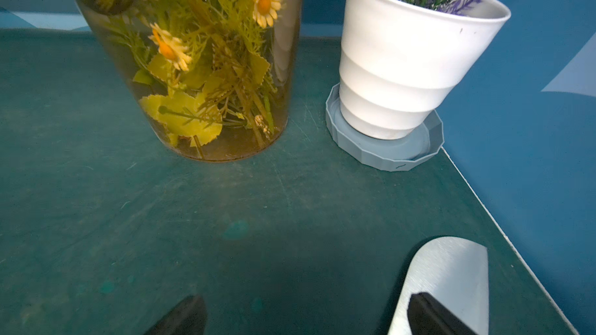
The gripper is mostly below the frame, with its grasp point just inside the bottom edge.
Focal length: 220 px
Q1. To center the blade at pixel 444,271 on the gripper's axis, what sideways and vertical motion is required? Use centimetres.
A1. 11.6 cm right, 5.2 cm down

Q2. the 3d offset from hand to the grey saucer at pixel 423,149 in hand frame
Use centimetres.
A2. 13.9 cm right, 1.4 cm up, 19.3 cm forward

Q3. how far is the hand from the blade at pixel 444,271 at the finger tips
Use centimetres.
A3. 14.9 cm

